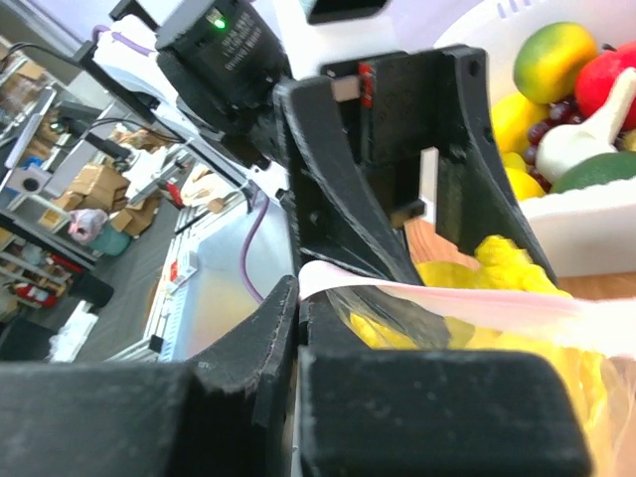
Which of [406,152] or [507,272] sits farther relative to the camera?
[406,152]

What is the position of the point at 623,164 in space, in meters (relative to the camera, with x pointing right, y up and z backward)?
(0.214, 0.052, -0.294)

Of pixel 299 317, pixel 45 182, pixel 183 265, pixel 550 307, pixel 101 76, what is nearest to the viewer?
pixel 299 317

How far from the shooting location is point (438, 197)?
0.232m

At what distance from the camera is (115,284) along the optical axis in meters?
3.689

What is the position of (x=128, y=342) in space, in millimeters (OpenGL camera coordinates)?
(-1267, -695, -2843)

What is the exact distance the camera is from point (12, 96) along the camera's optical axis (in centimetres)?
394.9

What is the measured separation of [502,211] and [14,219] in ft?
15.713

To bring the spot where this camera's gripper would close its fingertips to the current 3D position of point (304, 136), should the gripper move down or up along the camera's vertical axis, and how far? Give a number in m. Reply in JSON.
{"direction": "up", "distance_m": 0.056}

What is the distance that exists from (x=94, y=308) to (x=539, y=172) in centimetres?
406.8

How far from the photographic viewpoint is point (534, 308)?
0.146m

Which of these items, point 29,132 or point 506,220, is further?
point 29,132

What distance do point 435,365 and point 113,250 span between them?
435.2 centimetres

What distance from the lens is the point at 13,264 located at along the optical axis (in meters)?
4.513

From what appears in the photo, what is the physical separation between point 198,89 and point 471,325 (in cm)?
19.4

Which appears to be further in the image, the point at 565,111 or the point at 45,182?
the point at 45,182

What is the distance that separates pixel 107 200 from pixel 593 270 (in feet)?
13.637

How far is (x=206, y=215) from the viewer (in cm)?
100.0

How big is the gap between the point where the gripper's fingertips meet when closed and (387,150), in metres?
0.093

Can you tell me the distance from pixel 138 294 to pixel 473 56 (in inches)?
131.84

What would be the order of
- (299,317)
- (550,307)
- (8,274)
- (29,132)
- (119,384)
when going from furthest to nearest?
(8,274) > (29,132) > (550,307) > (299,317) > (119,384)

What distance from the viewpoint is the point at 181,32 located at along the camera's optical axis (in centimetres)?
21.2

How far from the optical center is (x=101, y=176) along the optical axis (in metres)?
3.898

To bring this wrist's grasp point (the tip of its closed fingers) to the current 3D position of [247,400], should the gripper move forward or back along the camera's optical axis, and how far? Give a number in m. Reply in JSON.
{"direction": "back", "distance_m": 0.098}

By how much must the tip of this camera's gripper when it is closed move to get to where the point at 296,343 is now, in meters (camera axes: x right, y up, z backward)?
(0.000, -0.009, 0.044)

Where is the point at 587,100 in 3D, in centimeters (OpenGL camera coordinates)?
(23.6, 12.0, -36.8)

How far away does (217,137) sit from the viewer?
0.302 metres
